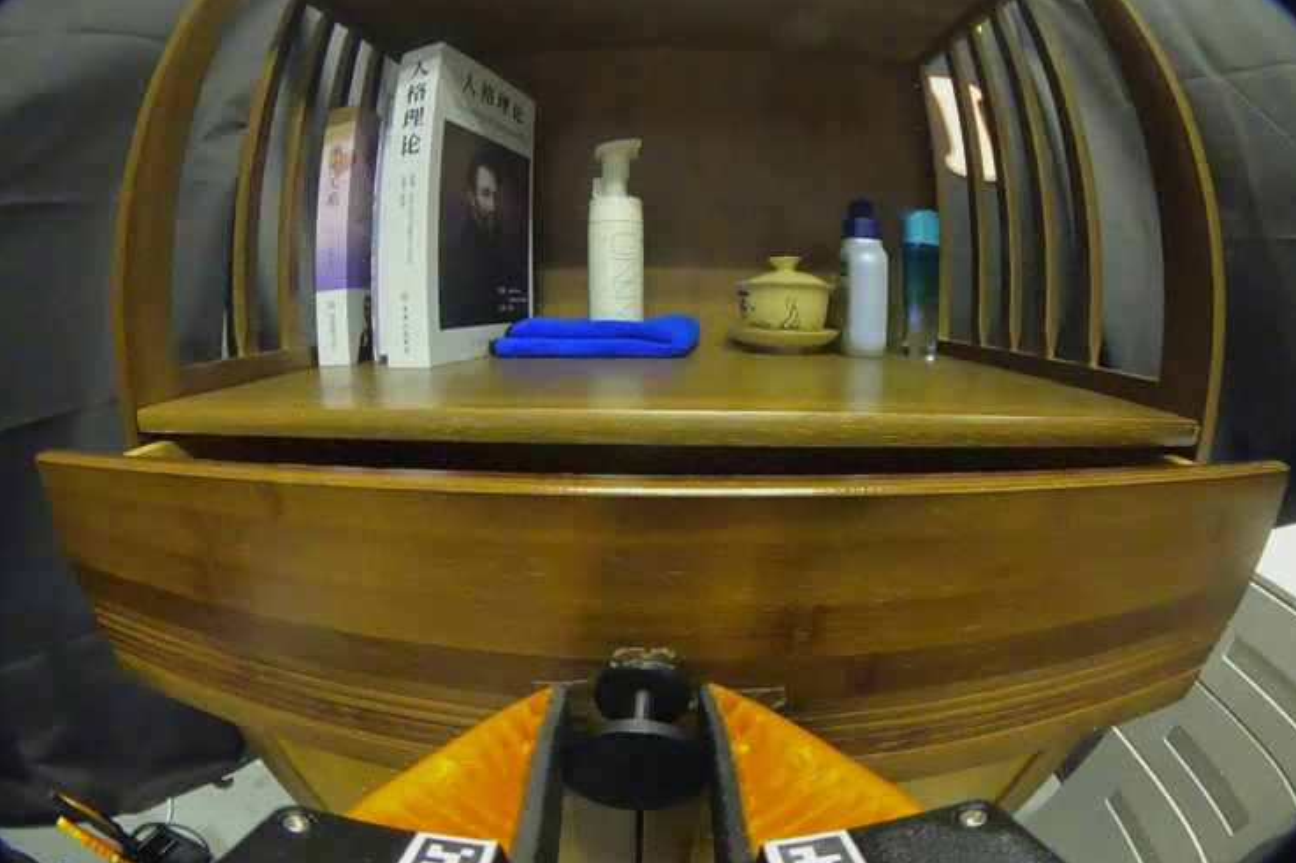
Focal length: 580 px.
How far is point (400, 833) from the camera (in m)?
0.063
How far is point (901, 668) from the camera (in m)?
0.149
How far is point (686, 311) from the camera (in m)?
0.540
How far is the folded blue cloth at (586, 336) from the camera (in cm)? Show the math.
Physical span ≈ 14.1 cm
Edge pixels: (503, 336), (698, 336)
Span in pixels = 698 - 503 = 195 px
Distance from the camera = focal length * physical span / span in pixels = 580 * 14.1 / 195 = 41.9 cm
